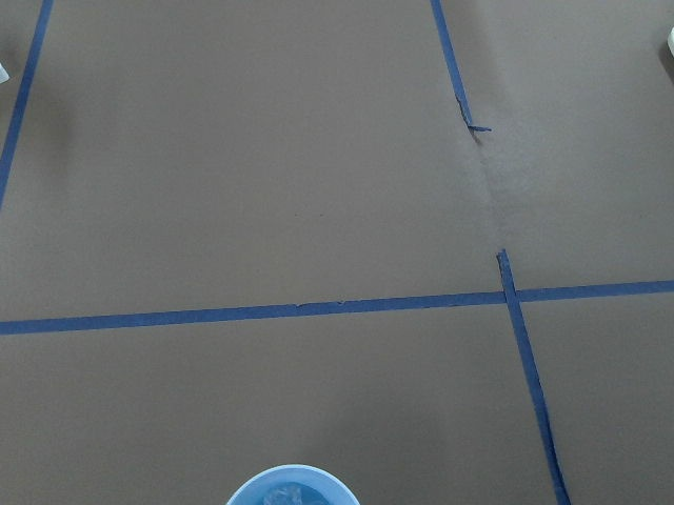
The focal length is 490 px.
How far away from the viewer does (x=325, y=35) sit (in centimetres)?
49.4

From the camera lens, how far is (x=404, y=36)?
0.501 m

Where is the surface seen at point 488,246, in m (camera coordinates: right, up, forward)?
(0.123, 0.007, 0.401)

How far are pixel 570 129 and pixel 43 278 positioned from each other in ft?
1.539

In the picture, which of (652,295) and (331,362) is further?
(652,295)

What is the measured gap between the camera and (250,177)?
41.5 centimetres

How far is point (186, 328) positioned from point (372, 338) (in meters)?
0.135

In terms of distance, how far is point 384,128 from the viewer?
44.7 cm

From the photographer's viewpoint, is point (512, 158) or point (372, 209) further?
point (512, 158)

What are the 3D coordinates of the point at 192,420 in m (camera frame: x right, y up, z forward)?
(-0.098, -0.111, 0.329)

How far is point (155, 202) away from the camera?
15.66 inches

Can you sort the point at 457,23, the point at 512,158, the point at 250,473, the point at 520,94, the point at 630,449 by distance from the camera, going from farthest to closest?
the point at 457,23 → the point at 520,94 → the point at 512,158 → the point at 630,449 → the point at 250,473

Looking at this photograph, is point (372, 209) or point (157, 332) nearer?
point (157, 332)

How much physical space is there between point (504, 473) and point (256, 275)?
0.224m

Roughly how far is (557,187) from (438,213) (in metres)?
0.113

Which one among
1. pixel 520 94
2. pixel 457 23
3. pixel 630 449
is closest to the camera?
pixel 630 449

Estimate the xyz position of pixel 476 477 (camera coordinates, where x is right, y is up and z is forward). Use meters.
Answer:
(0.092, -0.147, 0.324)

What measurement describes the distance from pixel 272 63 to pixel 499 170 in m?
0.237

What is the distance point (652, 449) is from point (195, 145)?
0.422m

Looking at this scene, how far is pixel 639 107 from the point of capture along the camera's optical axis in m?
0.480

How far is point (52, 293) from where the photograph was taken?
36.0 centimetres

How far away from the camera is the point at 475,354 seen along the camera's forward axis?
0.361 meters

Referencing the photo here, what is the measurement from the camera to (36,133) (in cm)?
41.9
